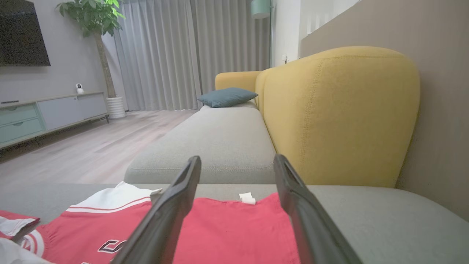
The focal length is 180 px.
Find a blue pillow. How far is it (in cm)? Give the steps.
Pixel: (227, 97)
Edges: (202, 102), (253, 92)
Size in the image = √((253 − 202)² + (102 − 92)²) = 52 px
Actual size ≈ 50.5 cm
Depth = focal length × actual size ÷ size in the image = 180 × 50.5 ÷ 52 = 174.8 cm
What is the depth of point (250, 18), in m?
3.203
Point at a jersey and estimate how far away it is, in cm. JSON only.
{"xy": [83, 237], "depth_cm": 27.8}
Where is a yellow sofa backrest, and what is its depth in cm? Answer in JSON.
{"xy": [339, 99], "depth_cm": 43.5}
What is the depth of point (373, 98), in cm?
42.6
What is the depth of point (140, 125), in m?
2.629
